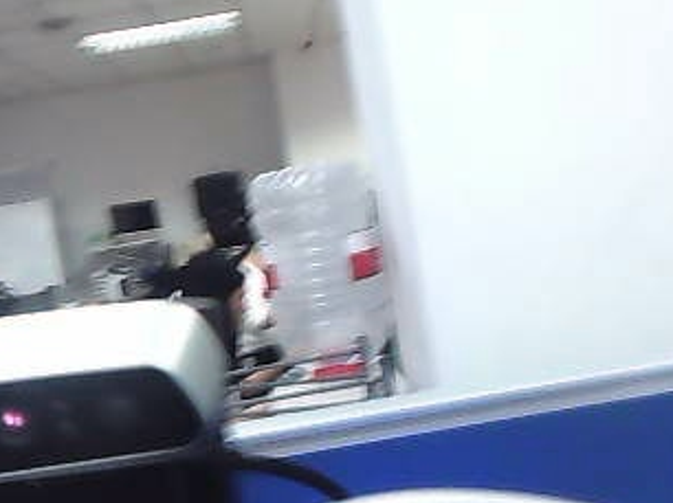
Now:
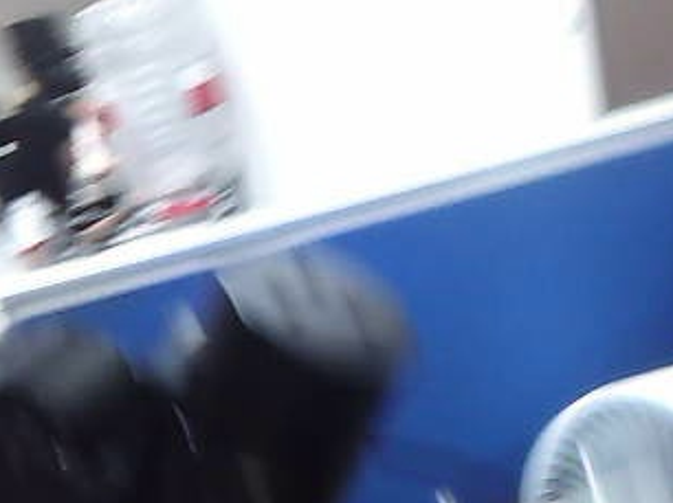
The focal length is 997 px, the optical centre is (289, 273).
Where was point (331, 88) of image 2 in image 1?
[492, 265]
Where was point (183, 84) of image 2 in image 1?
[346, 251]
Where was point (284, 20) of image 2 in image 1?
[450, 196]
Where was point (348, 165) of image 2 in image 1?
[506, 342]
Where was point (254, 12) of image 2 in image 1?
[421, 186]
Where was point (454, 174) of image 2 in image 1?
[605, 376]
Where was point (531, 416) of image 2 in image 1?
out of view
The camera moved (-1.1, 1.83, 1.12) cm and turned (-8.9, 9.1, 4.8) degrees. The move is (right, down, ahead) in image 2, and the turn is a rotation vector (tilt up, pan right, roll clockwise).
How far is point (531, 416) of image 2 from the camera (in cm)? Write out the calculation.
Same point in image 1: out of view, so can't triangulate
Depth: about 76.4 cm
